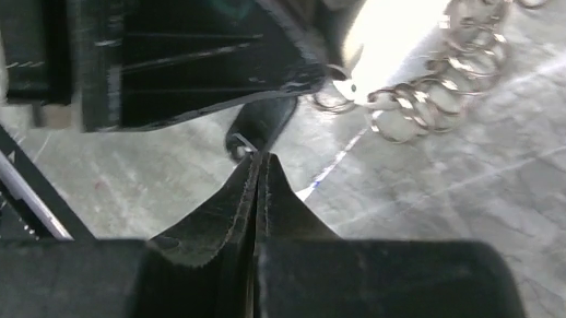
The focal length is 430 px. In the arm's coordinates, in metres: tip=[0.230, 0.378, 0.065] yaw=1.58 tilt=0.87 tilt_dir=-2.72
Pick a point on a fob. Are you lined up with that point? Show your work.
Fob: pixel (266, 125)
Going straight down, the gripper lands at: (313, 140)
Gap right in the picture ≈ -0.024 m
Gap up in the picture ≈ 0.006 m
Picture right, in the arm's axes = (cos(yaw), sin(yaw)) = (cos(1.58), sin(1.58)) = (-0.009, 1.000)
Picture up, in the arm's axes = (-sin(yaw), cos(yaw)) = (-1.000, -0.009)
Move = gap right · picture right + gap up · picture up = -0.024 · (-0.009, 1.000) + 0.006 · (-1.000, -0.009) = (-0.006, -0.024) m
Target = tip + move = (0.230, 0.378) + (-0.006, -0.024) = (0.224, 0.354) m
Length of the move = √((-0.006)² + (-0.024)²) = 0.025 m
Lined up (within 0.02 m)? 0.025 ≥ 0.02, so no
